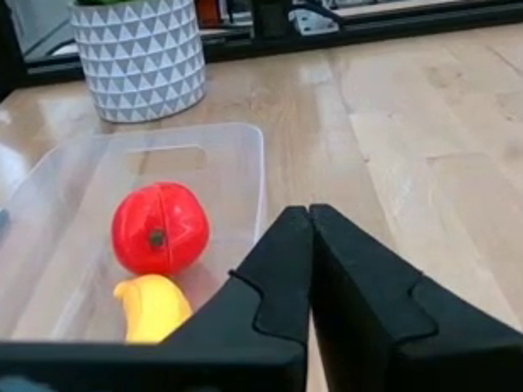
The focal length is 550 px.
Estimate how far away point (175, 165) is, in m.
0.484
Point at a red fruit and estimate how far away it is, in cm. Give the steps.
Position in the image: (160, 221)
Edges: (112, 228), (208, 228)
Size in pixels = 208 - 112 = 96 px
Physical size ~ 5.5 cm
Distance = focal length * physical size / size in pixels = 550 * 5.5 / 96 = 31.5 cm
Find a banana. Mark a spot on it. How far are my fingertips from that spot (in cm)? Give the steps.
Where the fingertips would meet: at (306, 228), depth ~ 10.9 cm
Banana: at (153, 299), depth ~ 28.0 cm
Ahead = object depth - fingertip depth = 28.0 - 10.9 = 17.1 cm
Right of the fingertips ~ -6.1 cm
Down from the fingertips ~ 6.5 cm
Distance = sqrt(ahead**2 + right**2 + down**2) = sqrt(17.1**2 + (-6.1)**2 + 6.5**2) = 19.3 cm
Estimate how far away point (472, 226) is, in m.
0.352
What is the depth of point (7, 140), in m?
0.587
